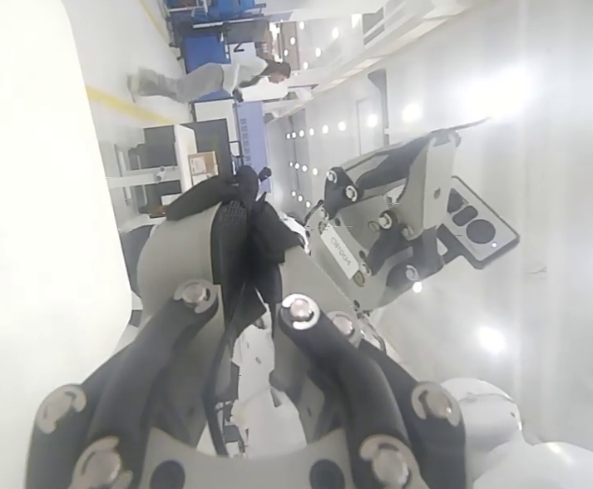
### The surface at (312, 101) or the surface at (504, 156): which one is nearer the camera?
the surface at (504, 156)

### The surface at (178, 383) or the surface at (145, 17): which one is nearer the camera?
the surface at (178, 383)

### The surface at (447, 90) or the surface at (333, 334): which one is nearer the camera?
the surface at (333, 334)

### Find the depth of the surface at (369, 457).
approx. 0.07 meters

